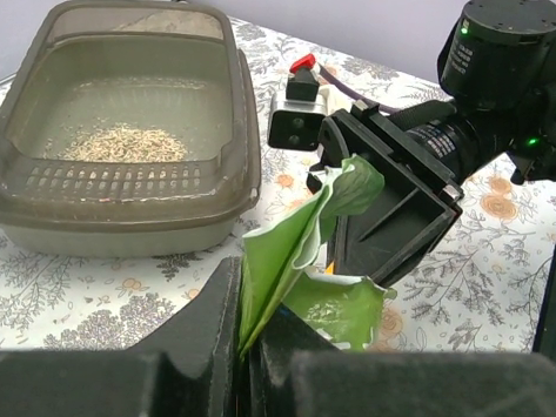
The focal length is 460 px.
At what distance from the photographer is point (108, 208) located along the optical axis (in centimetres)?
36.6

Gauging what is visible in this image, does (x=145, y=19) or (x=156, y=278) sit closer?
(x=156, y=278)

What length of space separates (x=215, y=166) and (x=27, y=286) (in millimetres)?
199

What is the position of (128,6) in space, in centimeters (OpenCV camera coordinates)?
(-18.5, -25.0, 55.9)

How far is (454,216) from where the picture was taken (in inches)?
10.53

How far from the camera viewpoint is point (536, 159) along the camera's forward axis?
0.340m

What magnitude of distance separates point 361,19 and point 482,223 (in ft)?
1.418

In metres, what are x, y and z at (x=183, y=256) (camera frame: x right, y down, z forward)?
(-0.090, 0.046, 0.435)

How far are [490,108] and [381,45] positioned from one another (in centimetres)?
51.0

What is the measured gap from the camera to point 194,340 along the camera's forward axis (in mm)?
82

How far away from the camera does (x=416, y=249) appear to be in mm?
263

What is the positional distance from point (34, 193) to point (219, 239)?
0.163 metres

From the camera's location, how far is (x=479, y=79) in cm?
30.3

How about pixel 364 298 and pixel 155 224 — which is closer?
pixel 364 298

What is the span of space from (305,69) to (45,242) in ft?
0.863

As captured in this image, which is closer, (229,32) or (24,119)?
(24,119)

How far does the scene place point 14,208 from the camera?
0.359 m

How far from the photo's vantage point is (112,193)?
37.5 cm

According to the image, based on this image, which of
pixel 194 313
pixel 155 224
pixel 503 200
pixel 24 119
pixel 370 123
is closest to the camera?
pixel 194 313

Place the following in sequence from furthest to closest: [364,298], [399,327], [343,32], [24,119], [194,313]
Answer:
1. [343,32]
2. [24,119]
3. [399,327]
4. [364,298]
5. [194,313]

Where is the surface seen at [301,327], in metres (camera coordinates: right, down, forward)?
(0.005, 0.024, 0.092)

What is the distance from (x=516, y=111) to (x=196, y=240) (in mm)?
271

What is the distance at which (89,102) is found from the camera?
59.5 centimetres
